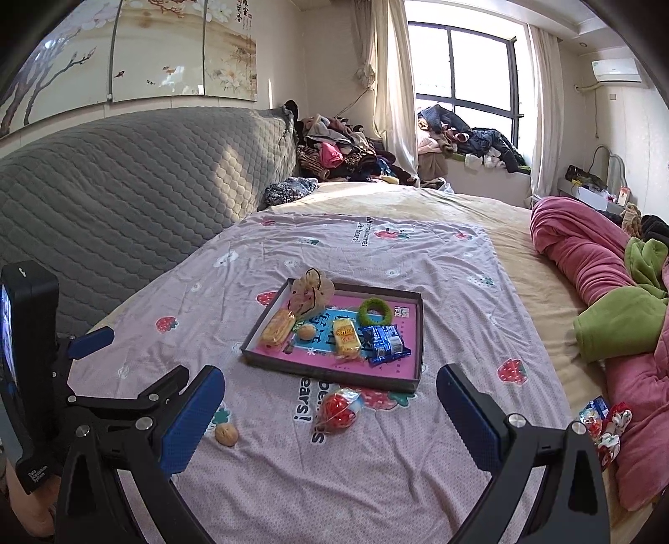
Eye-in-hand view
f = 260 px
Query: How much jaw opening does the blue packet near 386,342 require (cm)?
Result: ~6.0 cm
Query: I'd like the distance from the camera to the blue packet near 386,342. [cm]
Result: ~41.8 cm
